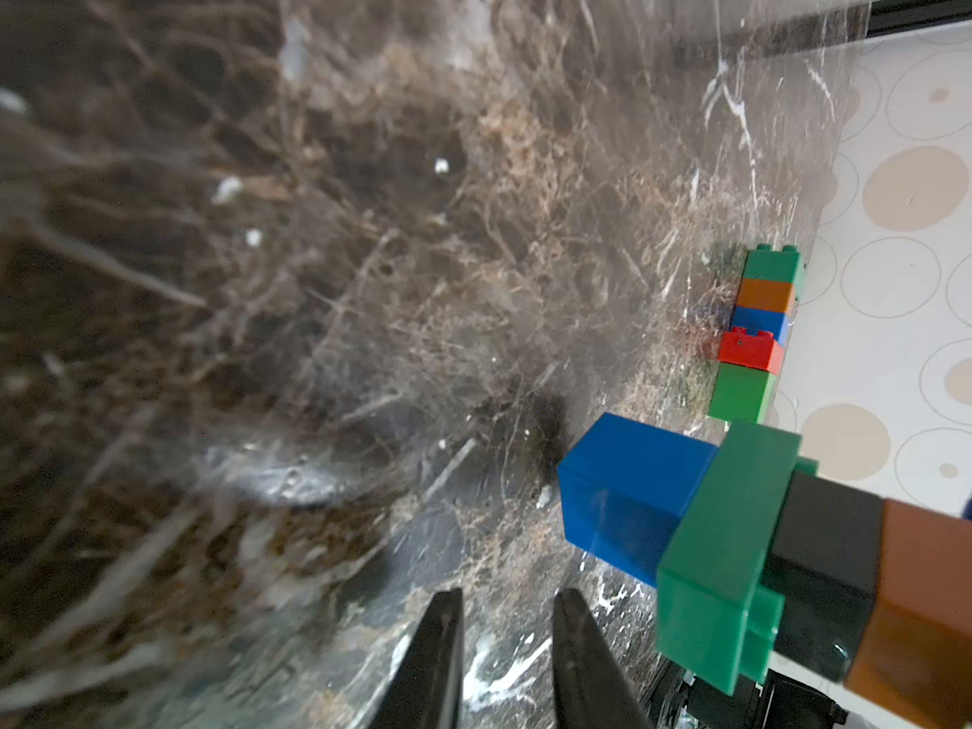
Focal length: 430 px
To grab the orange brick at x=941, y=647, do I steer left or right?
right
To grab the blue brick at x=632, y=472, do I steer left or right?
right
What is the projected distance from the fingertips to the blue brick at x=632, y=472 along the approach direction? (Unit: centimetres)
3.7
